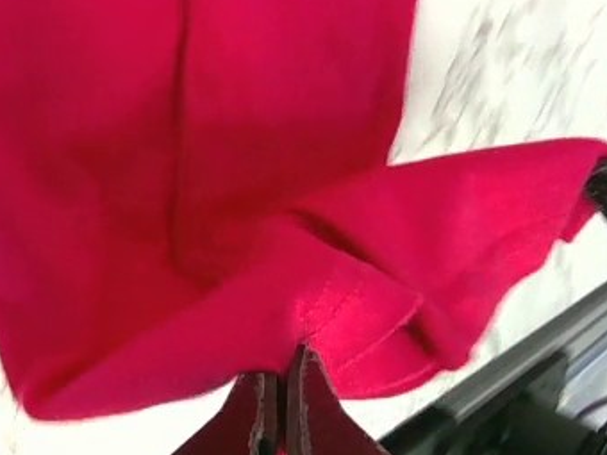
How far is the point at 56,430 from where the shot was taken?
23.2 cm

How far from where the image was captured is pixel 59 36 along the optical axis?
192 millimetres

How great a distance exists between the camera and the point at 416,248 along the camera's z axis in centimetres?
20.9

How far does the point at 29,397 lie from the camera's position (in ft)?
0.61

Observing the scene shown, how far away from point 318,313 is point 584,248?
1.540ft

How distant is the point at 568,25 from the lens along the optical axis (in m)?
0.43

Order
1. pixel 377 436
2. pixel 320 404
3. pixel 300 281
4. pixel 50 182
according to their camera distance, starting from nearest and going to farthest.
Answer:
pixel 320 404, pixel 300 281, pixel 50 182, pixel 377 436

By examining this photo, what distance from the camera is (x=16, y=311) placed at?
0.636 feet

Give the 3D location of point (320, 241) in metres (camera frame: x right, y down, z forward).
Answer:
(0.005, 0.004, 0.194)

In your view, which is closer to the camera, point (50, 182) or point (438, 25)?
point (50, 182)

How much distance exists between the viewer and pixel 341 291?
0.17 metres

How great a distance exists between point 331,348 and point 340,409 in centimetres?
6.0

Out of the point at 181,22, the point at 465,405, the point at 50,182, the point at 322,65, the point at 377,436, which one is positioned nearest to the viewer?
the point at 50,182

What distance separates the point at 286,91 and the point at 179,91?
0.151 ft

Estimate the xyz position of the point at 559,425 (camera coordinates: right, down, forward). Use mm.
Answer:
(188, 145, 505)

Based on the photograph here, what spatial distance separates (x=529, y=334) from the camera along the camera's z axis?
21.97 inches

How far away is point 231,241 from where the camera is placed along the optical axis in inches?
9.04

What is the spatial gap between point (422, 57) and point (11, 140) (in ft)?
0.65

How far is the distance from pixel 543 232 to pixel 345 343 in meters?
0.11

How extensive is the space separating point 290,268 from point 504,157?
0.09 meters

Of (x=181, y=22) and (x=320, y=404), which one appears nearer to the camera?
(x=320, y=404)

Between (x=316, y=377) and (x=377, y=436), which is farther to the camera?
(x=377, y=436)

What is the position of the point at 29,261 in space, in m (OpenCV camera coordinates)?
(-0.077, 0.010, 0.194)
